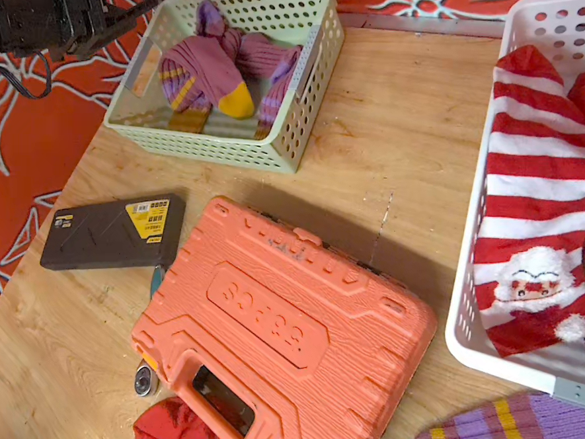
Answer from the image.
How far off is the spot at [17, 368] from whoever took this picture? Measure in m. -> It's about 0.611 m away.
The spot at [330, 250] or the spot at [496, 80], which one's closer? -> The spot at [496, 80] is in front.
camera to the spot at [194, 398] distance pls
Measure in m. -> About 0.431 m.
